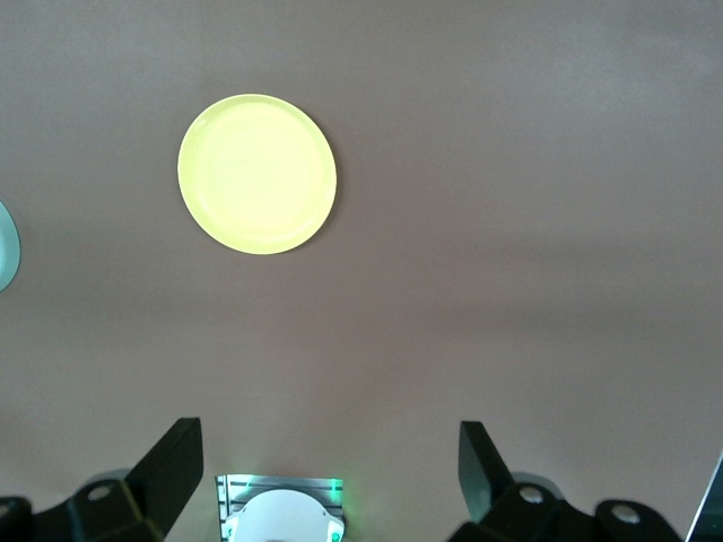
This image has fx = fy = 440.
> the yellow plate how wide
roughly 18.6 centimetres
> please estimate depth for the yellow plate
I'd say 52.4 centimetres.
